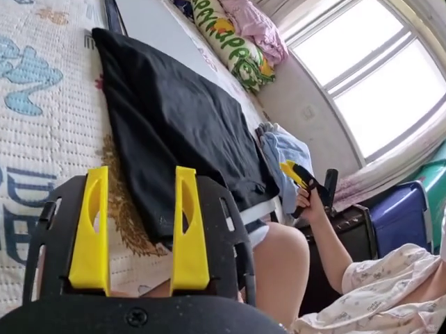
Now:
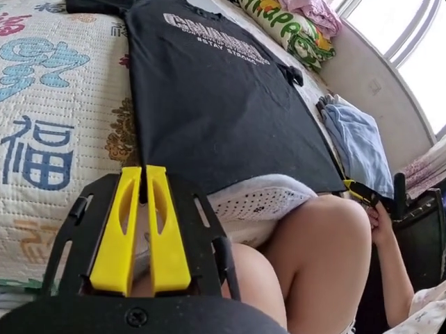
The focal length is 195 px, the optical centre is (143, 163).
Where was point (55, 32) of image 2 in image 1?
[21, 31]
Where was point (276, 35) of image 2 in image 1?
[224, 56]
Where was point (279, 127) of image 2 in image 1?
[235, 161]
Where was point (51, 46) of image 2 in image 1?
[16, 50]
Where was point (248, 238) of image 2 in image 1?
hidden
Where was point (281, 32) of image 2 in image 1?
[229, 55]
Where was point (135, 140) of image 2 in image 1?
[123, 190]
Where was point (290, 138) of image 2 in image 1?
[242, 171]
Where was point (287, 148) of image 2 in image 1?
[241, 181]
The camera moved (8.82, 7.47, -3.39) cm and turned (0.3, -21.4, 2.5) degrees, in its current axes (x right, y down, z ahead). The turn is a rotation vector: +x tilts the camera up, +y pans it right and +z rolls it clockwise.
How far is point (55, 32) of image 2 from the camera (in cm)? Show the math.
In image 1: (21, 31)
Lens distortion: too large to triangulate
Depth ≈ 39.2 cm
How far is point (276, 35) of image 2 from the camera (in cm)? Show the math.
In image 1: (224, 56)
Lens distortion: too large to triangulate
Depth ≈ 125.5 cm
